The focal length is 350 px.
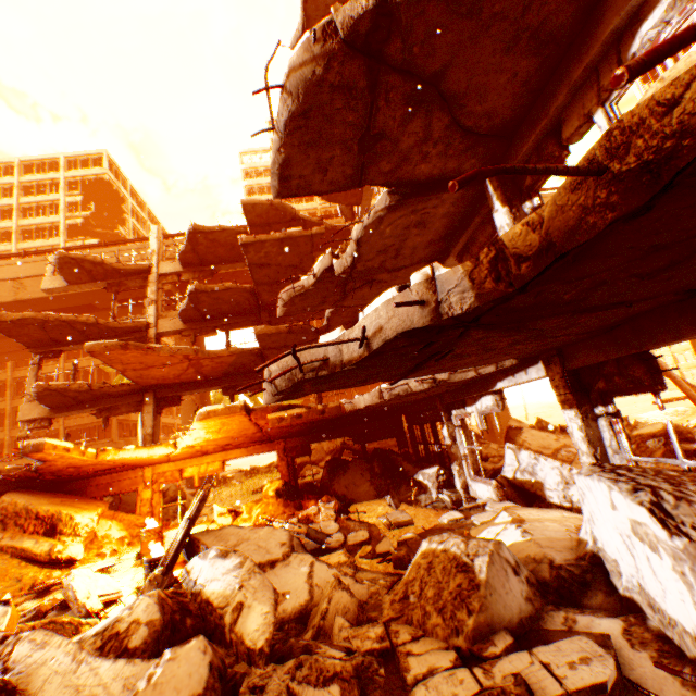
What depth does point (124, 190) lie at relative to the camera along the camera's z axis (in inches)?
1832

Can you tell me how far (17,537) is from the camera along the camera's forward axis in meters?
9.87

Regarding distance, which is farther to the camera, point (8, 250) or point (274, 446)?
point (8, 250)

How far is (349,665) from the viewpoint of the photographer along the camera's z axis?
293cm

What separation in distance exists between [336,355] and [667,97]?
253 cm

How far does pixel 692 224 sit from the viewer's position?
1.47 meters

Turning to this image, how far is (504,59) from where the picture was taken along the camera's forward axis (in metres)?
3.79

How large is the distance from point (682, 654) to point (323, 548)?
6.32 meters

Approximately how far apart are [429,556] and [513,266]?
12.8 feet

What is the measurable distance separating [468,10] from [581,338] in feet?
11.5

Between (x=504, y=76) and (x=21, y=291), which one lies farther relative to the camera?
(x=21, y=291)

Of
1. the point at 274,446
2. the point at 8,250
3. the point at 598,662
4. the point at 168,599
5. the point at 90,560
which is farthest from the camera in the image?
the point at 8,250

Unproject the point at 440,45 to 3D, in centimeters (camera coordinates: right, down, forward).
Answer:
(94, -306, 351)

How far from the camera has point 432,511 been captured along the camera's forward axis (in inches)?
360

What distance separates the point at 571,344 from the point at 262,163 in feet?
193

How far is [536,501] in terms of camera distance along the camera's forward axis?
25.6 ft

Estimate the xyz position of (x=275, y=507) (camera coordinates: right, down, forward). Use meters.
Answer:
(-2.24, 4.93, 10.77)

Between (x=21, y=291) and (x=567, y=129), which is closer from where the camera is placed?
(x=567, y=129)

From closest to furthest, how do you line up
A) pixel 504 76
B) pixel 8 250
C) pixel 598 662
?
pixel 598 662 → pixel 504 76 → pixel 8 250

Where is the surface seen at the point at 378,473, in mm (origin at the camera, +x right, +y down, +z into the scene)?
(1024, 4151, 11500)

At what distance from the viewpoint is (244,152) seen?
53.9 m

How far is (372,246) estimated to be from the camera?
6637 millimetres

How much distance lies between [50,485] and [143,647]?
13863 millimetres
